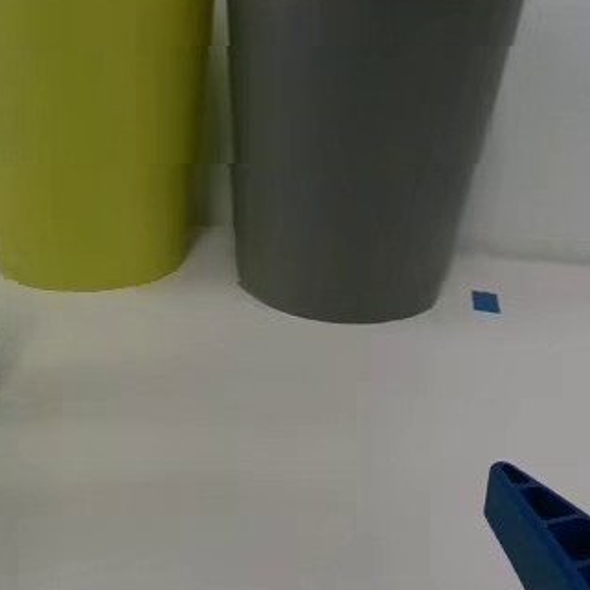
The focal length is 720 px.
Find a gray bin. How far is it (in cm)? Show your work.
Location: (361, 131)
Opposite edges: (233, 137), (477, 150)
Span in the image = sqrt((477 - 233)**2 + (150 - 137)**2) = 244 px
Physical span ~ 16.2 cm
Distance from the camera = focal length * physical span / span in the image = 720 * 16.2 / 244 = 47.8 cm
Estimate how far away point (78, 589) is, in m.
0.28
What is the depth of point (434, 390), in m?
0.43
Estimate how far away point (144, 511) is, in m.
0.32
